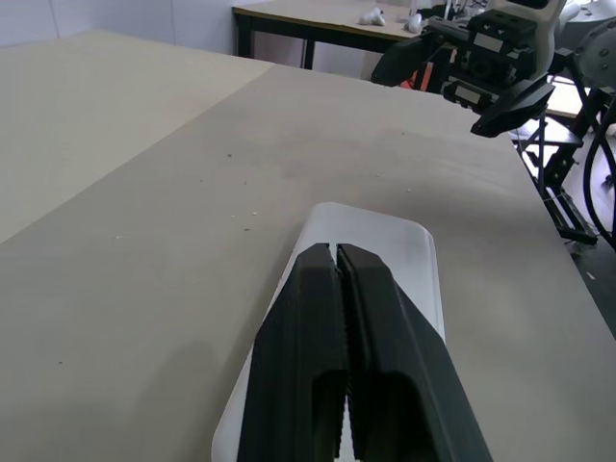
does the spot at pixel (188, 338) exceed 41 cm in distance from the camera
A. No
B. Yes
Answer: A.
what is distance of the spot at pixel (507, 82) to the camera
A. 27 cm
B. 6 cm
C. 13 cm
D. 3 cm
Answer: A.
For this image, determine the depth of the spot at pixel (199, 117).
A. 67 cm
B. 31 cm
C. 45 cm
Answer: C.
